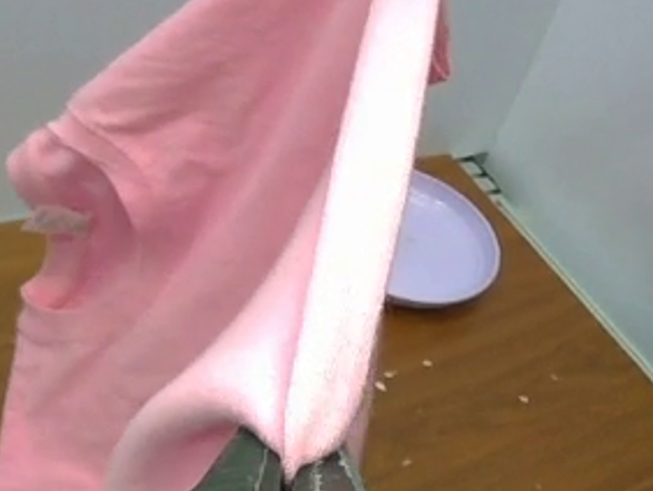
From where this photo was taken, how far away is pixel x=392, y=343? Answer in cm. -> 80.2 centimetres.
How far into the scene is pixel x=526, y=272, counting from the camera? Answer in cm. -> 93.2 centimetres.
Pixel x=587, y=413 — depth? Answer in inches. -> 31.6 inches.
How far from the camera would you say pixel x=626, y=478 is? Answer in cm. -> 75.7 centimetres.
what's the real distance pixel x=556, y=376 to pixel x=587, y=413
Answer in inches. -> 1.7 inches.
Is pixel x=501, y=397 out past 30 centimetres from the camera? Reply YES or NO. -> YES.
